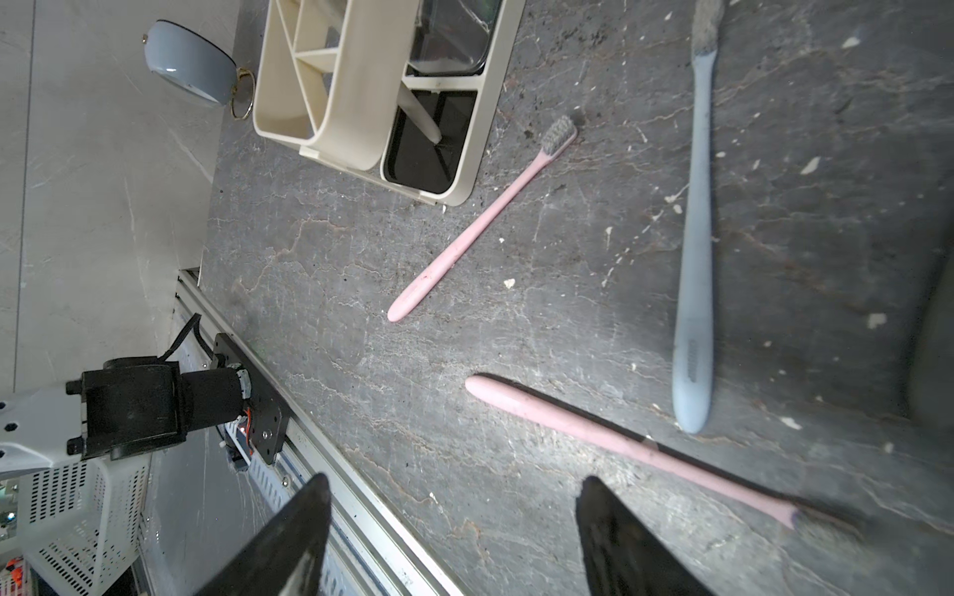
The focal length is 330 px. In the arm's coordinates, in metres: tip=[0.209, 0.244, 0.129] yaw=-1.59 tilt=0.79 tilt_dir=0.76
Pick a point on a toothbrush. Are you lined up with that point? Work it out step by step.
Toothbrush: at (561, 133)
Where the gripper would land if lowered vertically: (580, 406)
Offset right in the image ≈ -0.002 m
Offset up in the image ≈ 0.143 m
Image right, in the arm's axes = (cos(yaw), sin(yaw)) = (cos(-1.59), sin(-1.59)) = (-0.019, -1.000)
Image up, in the arm's axes = (-sin(yaw), cos(yaw)) = (1.000, -0.019)
Move = offset right × image right + offset up × image up = -0.002 × (-0.019, -1.000) + 0.143 × (1.000, -0.019) = (0.143, -0.001) m
Target = tip + move = (0.209, 0.244) + (0.143, -0.001) = (0.352, 0.243) m
Length of the move = √(0.143² + (-0.001)²) = 0.143 m
Lined up (within 0.02 m)? 0.143 ≥ 0.02, so no
